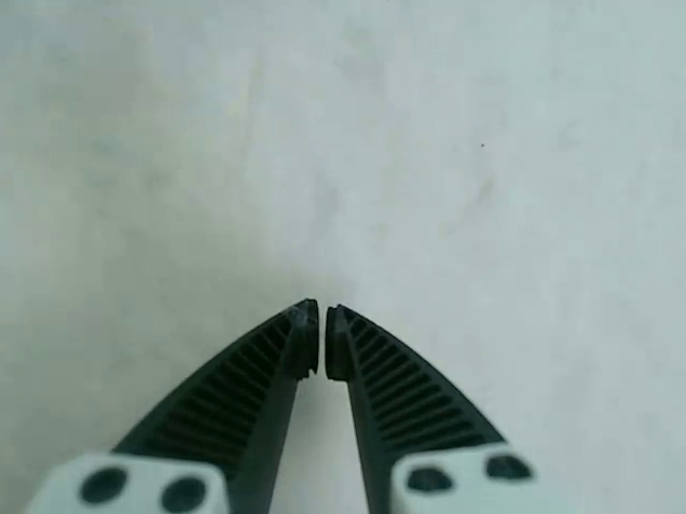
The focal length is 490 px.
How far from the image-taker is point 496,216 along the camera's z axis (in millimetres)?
138

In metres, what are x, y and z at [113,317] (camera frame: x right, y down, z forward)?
(-0.064, 0.017, 0.139)

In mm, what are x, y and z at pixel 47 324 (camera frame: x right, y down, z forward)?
(-83, 19, 140)

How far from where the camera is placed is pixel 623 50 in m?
0.142

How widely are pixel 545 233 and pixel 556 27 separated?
62 millimetres

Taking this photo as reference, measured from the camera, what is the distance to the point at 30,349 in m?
0.139

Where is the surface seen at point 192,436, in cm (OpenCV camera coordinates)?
(-2.6, 3.1, 8.6)

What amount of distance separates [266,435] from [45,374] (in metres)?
0.082

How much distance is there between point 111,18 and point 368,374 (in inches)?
5.19

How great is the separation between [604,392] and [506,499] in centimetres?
7.7

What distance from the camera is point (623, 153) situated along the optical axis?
0.453 feet

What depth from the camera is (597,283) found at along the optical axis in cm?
13.5

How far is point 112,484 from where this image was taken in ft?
0.242

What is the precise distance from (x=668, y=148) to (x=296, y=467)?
0.452 feet

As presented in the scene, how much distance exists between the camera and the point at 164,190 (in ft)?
0.469

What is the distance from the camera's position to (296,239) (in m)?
0.140

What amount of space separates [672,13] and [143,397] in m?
0.190

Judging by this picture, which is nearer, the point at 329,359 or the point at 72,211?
the point at 329,359

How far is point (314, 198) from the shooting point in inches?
5.54
